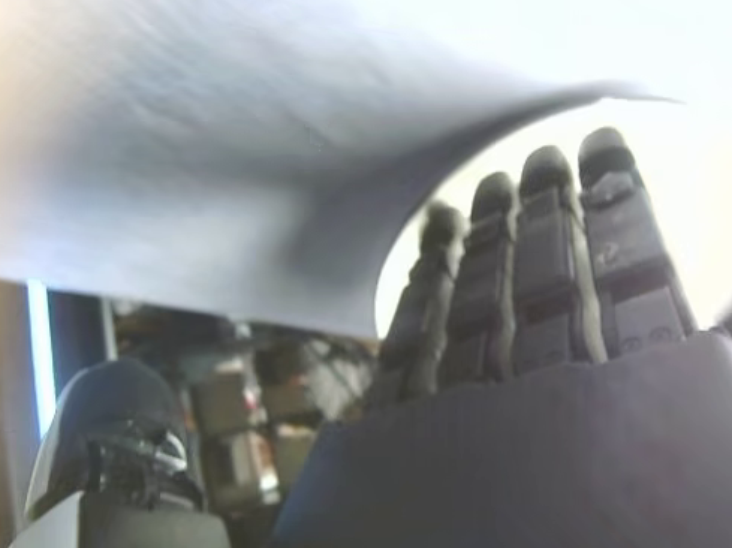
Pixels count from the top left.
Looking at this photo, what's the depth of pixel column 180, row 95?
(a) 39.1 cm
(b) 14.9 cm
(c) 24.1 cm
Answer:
b
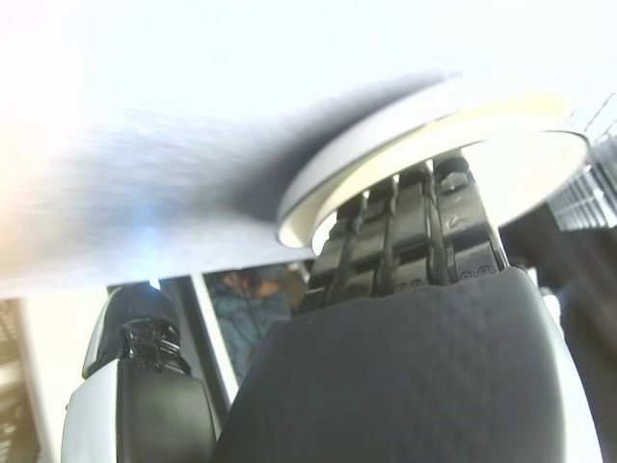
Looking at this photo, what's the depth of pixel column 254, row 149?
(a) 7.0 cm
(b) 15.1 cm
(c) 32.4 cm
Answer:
b
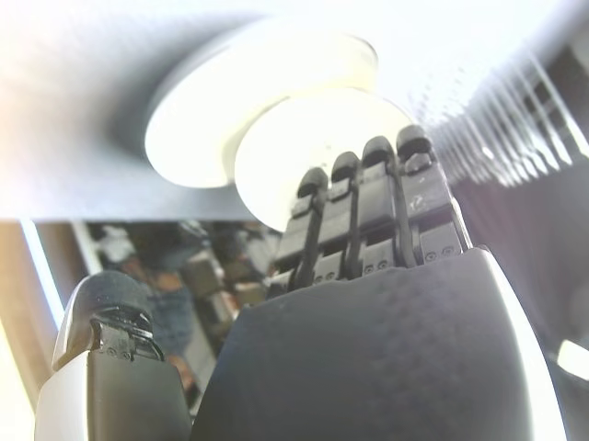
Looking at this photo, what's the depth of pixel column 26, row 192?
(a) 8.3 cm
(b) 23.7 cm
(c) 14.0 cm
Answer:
b
